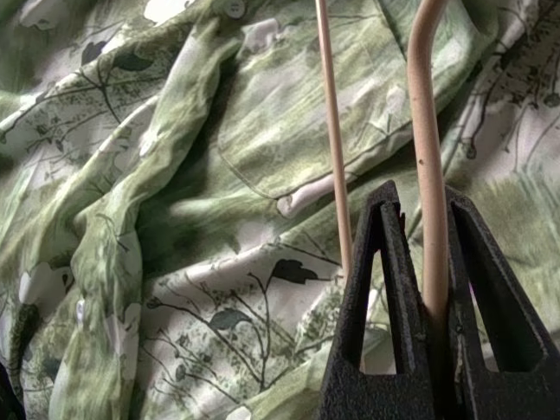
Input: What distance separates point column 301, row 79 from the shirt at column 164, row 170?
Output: Somewhere around 9.2 cm.
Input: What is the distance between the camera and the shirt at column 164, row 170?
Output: The camera is 32.7 cm from the shirt at column 164, row 170.
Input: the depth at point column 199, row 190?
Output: The depth is 33.3 cm.
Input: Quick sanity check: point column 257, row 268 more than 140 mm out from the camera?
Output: Yes.
